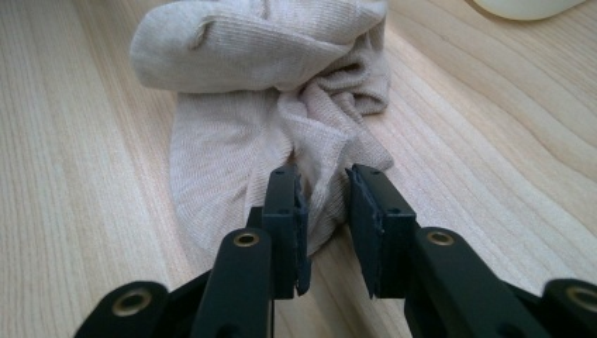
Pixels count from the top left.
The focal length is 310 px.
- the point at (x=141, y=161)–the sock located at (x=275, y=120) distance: 6.3 cm
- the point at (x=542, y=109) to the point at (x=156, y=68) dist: 15.0 cm
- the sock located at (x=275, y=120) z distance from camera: 10.8 cm
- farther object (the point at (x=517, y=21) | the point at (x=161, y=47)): The point at (x=517, y=21)
